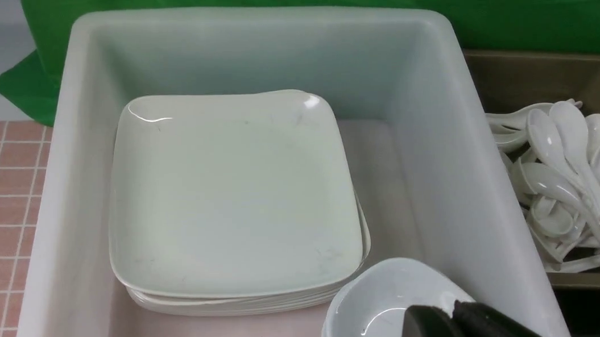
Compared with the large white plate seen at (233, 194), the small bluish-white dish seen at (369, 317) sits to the right in the photo.
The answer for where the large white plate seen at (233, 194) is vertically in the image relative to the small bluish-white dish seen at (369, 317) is up.
